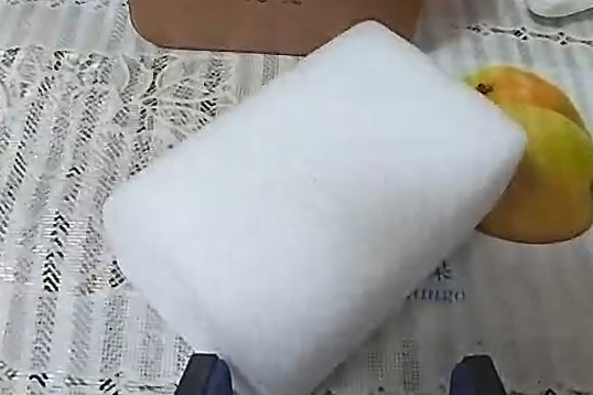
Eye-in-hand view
How wide must the gripper open to fit around the white foam block located at (x=286, y=228) (meters)? No need to be exact. Return JSON. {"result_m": 0.05}
depth of the white foam block located at (x=286, y=228)
In meters, please. No need to be exact. Return JSON. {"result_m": 0.13}
